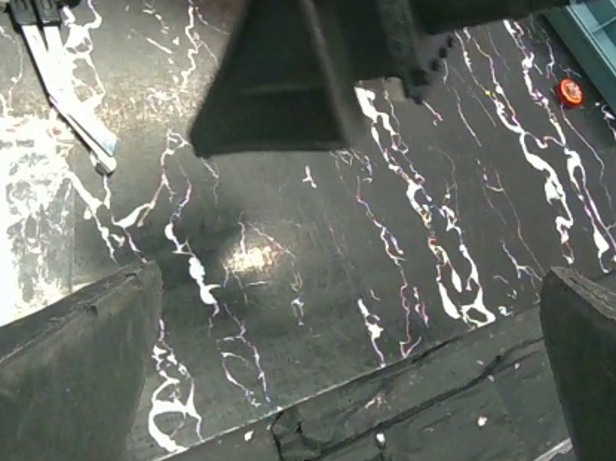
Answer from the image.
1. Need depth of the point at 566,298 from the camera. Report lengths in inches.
About 5.2 in
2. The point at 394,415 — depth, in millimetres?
About 398 mm
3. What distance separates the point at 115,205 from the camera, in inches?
About 14.4 in
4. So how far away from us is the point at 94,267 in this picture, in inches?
About 13.8 in
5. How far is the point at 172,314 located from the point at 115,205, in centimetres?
About 7.0 cm
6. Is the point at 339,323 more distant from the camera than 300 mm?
Yep
